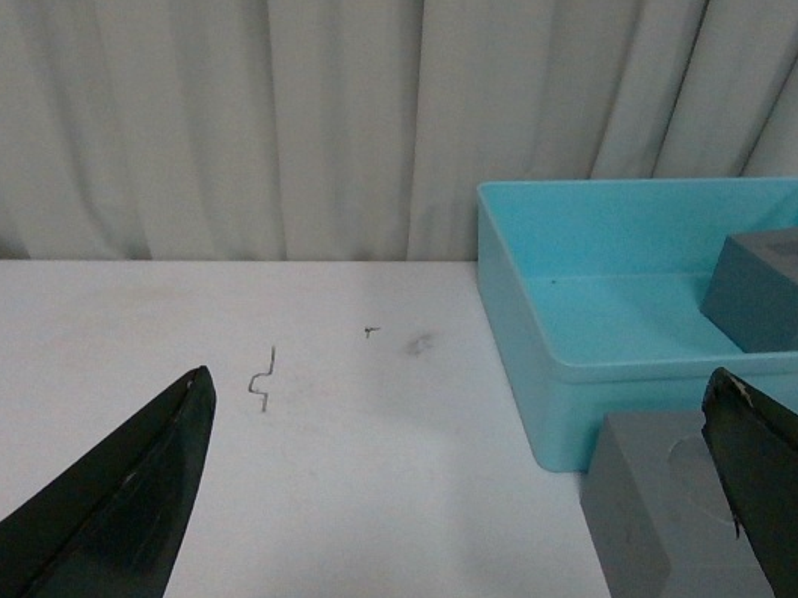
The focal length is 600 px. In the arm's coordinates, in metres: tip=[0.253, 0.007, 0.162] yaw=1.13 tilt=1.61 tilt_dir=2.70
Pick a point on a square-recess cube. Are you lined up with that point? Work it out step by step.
Square-recess cube: at (789, 290)
Going straight down, the gripper lands: below the image
Error right in the image ≈ 0.294 m
Error up in the image ≈ 0.296 m
Image right, in the arm's axes = (cos(yaw), sin(yaw)) = (cos(1.13), sin(1.13)) = (0.427, 0.904)
Image up, in the arm's axes = (-sin(yaw), cos(yaw)) = (-0.904, 0.427)
Move = error right × image right + error up × image up = 0.294 × (0.427, 0.904) + 0.296 × (-0.904, 0.427) = (-0.142, 0.392) m
Goal = tip + move = (0.253, 0.007) + (-0.142, 0.392) = (0.111, 0.399) m
Distance to move = √((-0.142)² + 0.392²) = 0.417 m
Lined up (within 0.02 m)? 0.417 ≥ 0.02, so no
